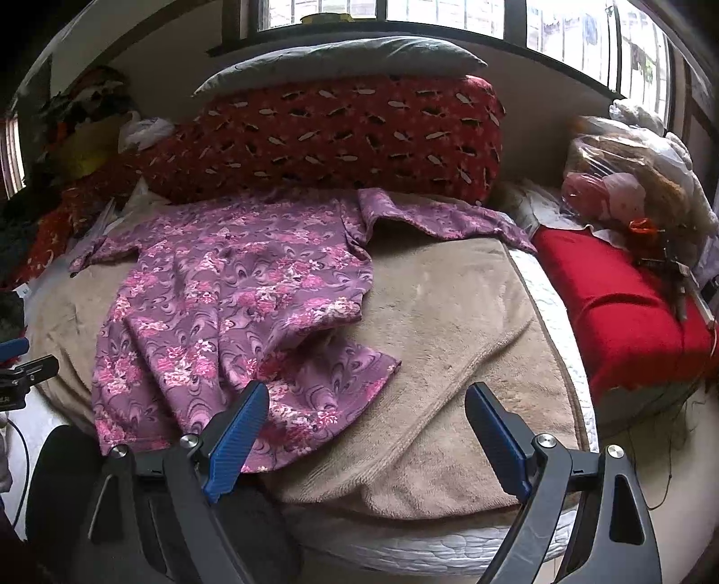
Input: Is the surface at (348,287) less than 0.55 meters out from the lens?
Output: yes
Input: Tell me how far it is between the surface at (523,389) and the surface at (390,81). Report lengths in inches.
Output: 22.7 inches
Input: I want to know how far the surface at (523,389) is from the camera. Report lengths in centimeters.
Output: 21.5 centimeters
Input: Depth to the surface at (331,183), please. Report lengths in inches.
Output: 22.8 inches
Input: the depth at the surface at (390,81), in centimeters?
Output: 41.6 centimeters
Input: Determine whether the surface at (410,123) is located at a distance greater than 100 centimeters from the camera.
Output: no
